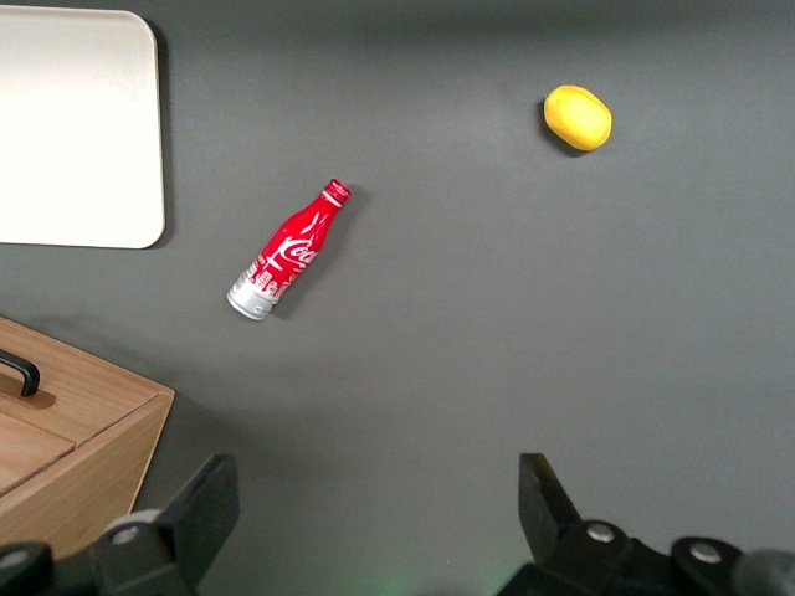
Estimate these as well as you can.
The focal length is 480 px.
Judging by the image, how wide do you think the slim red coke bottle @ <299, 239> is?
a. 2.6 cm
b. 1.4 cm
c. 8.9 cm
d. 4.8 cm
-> d
